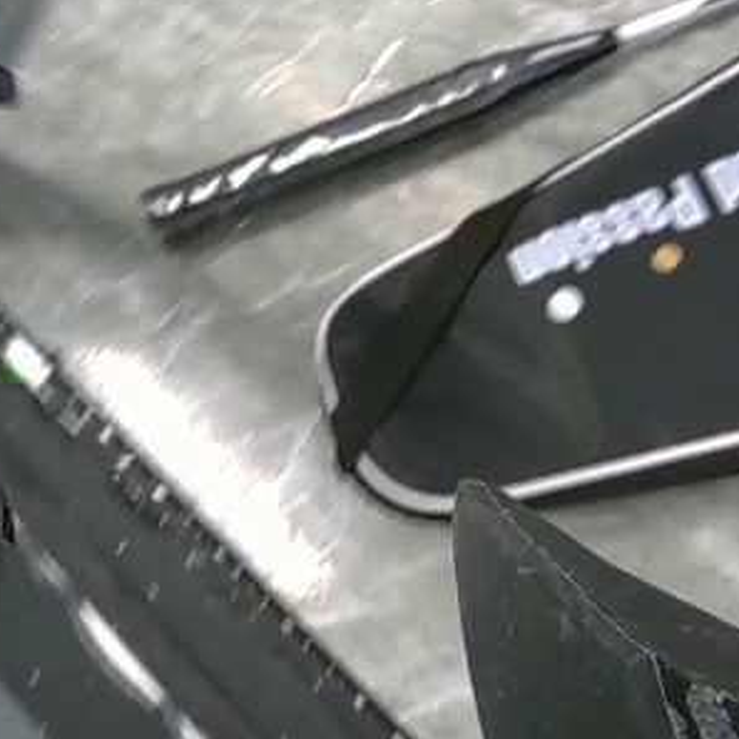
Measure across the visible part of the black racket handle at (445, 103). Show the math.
Actual size ≈ 20.4 cm
Opposite edges: (150, 221), (615, 36)
Size in the image = √((615 − 150)² + (221 − 36)²) = 500 px
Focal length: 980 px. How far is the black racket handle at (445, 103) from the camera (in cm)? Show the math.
Depth = focal length × actual size / size in the image = 980 × 20.4 / 500 = 40.0 cm
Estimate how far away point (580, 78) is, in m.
0.402
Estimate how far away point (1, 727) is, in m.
0.433
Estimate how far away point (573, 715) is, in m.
0.091
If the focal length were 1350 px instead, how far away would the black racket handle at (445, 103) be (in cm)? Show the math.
Depth = focal length × actual size / size in the image = 1350 × 20.4 / 500 = 55.1 cm
